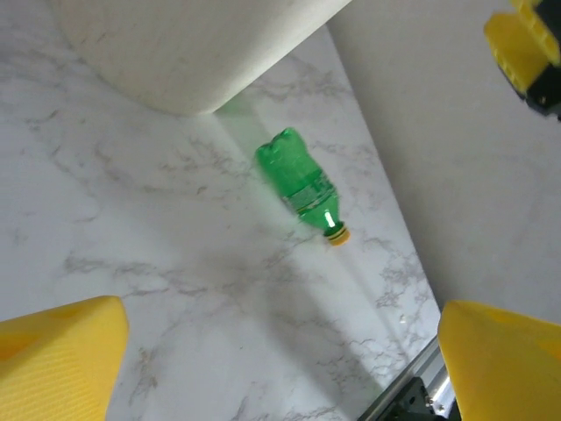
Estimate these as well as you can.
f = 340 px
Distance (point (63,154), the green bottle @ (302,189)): 24.4 cm
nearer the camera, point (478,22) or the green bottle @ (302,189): The green bottle @ (302,189)
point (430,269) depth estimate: 68.9 cm
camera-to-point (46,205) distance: 26.9 cm
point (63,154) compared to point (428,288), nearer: Point (63,154)
